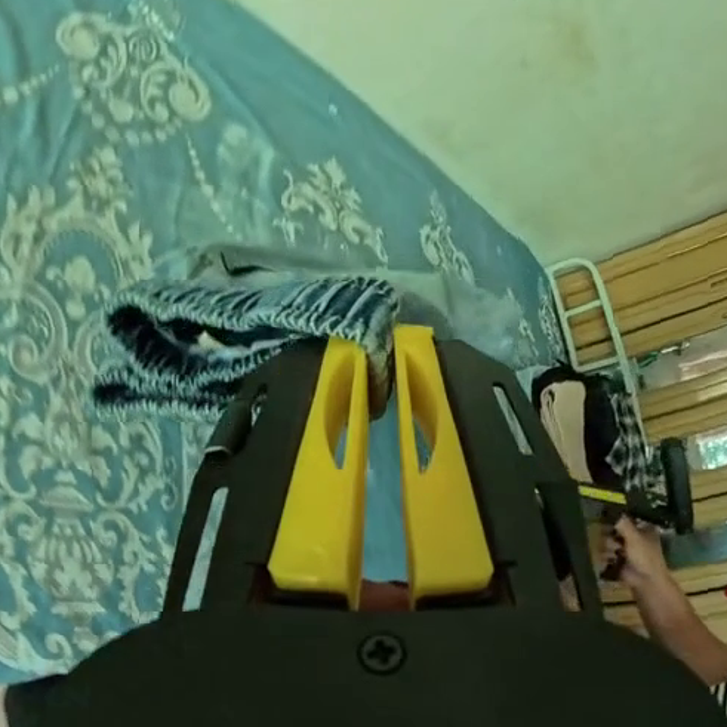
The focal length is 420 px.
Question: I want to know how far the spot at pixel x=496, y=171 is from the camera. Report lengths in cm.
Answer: About 121.7 centimetres from the camera.

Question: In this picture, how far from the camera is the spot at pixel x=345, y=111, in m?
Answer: About 0.823 metres.

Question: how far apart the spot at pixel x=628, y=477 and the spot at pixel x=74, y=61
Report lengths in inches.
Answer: Straight line: 66.5 inches.

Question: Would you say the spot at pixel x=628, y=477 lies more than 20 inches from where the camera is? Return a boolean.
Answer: true

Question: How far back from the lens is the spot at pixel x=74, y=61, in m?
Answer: Maybe 0.368 metres.

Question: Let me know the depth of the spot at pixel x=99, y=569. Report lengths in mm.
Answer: Maybe 302 millimetres.

